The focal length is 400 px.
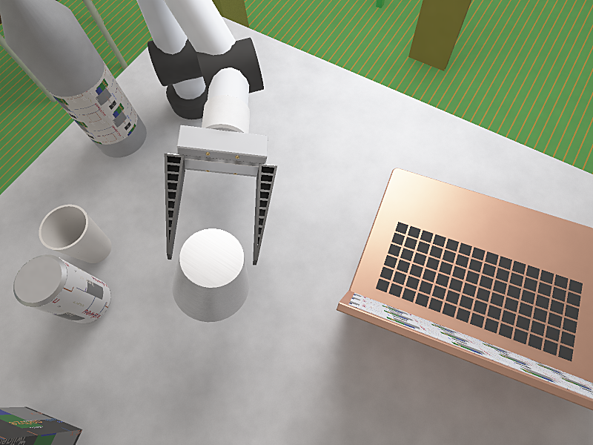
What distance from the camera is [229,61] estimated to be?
0.526m

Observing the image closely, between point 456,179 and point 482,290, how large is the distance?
18.5 cm

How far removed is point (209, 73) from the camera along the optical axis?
0.525 m

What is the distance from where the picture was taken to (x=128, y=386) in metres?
0.553

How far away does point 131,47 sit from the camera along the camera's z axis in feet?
6.922

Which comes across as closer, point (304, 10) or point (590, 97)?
point (590, 97)

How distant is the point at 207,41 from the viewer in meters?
0.521

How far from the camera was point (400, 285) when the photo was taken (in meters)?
0.575

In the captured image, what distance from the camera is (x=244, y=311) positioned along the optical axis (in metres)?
0.585

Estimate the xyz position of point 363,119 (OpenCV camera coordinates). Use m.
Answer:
(0.118, -0.180, 0.709)

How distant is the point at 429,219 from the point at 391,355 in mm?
209

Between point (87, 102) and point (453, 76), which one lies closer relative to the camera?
point (87, 102)

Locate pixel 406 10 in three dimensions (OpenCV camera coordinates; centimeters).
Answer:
(57.4, -110.3, 210.8)

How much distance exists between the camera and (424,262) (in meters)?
0.586

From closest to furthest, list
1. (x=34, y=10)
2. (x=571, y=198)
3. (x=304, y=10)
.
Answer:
(x=34, y=10) < (x=571, y=198) < (x=304, y=10)

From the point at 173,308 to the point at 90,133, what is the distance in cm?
31.1

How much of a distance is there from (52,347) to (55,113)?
5.767ft
